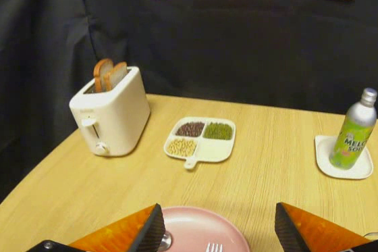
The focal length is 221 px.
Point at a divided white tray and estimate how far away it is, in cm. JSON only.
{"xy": [215, 150], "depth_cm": 49.3}
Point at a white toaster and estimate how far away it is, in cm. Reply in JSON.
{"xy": [111, 119], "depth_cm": 42.2}
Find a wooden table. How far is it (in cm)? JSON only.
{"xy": [268, 169], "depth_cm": 45.2}
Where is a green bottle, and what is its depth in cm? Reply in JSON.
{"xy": [355, 130], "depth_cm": 35.9}
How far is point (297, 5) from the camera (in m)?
0.52
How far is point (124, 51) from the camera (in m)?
0.82
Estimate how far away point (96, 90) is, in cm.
44.9
